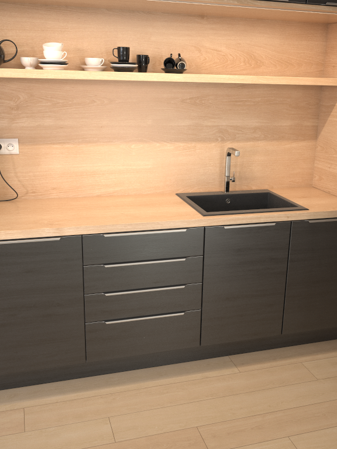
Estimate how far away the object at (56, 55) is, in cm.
260.0
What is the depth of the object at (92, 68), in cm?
277.3
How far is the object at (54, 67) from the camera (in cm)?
261.0
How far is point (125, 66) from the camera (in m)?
2.724
